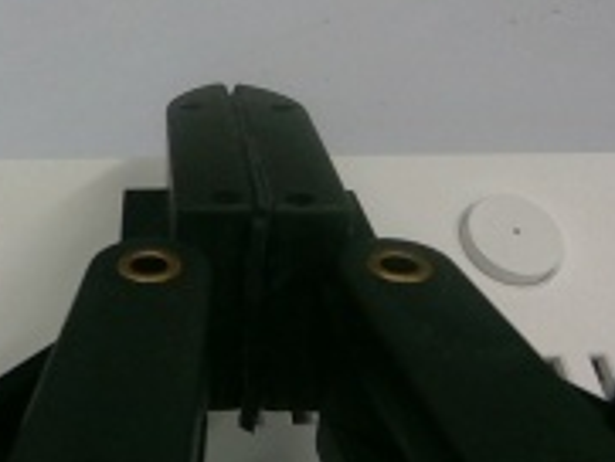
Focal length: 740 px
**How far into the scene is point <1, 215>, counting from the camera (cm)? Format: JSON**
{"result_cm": 10.2}

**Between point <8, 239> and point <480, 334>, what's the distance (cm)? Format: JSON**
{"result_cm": 6.5}

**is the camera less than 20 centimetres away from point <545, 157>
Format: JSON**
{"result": true}

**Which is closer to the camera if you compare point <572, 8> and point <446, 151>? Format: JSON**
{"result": "point <446, 151>"}

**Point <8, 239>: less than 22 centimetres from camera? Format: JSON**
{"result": true}

